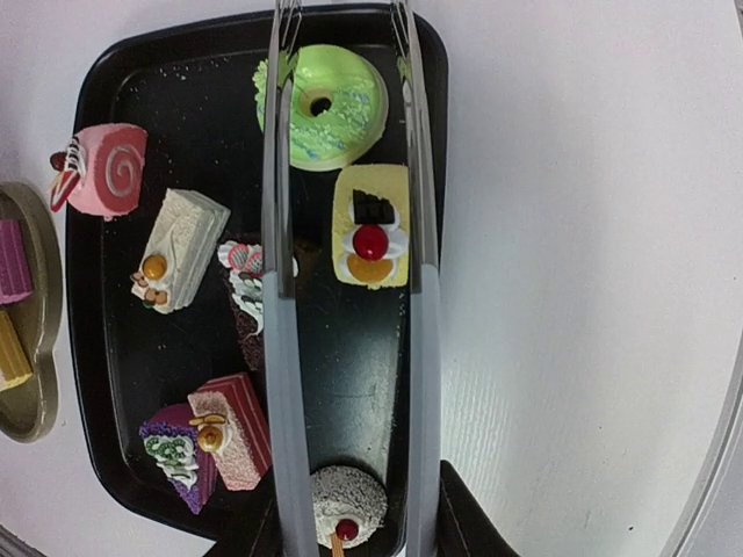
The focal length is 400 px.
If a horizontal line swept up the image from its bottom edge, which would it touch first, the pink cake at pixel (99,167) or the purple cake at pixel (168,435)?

The purple cake

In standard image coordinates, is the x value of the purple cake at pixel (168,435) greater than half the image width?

No

